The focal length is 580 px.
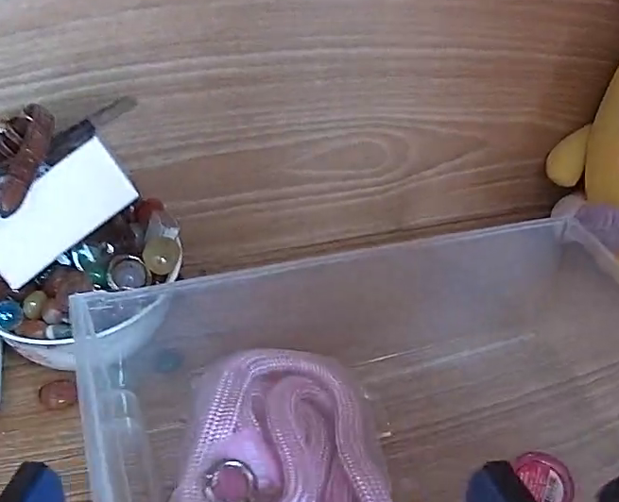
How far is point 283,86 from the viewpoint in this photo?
318 mm

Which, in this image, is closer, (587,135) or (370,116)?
(370,116)

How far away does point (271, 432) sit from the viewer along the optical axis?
8.15 inches

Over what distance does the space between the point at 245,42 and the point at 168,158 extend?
77 millimetres

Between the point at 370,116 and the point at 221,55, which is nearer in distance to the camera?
the point at 221,55

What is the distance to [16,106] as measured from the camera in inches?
10.51

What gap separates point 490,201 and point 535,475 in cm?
23.7

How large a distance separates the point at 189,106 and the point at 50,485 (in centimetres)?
24.3

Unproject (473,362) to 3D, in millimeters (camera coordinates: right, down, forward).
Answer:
(90, 59, 304)

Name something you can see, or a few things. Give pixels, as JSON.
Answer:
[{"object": "small pink round tin", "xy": [546, 484]}, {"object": "bagged pink rope", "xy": [282, 470]}, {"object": "clear plastic bin", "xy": [362, 281]}]

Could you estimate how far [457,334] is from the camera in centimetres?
31.5

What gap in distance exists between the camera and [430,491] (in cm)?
24.0

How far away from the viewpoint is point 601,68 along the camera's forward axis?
15.02 inches

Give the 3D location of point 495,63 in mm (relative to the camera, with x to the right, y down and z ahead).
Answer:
(122, -124, 355)

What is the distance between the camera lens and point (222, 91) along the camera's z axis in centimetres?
30.7

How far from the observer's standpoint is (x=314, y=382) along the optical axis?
0.24 m

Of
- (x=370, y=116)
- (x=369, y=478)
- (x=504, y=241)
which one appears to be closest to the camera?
(x=369, y=478)

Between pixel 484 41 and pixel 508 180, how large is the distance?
4.53 inches
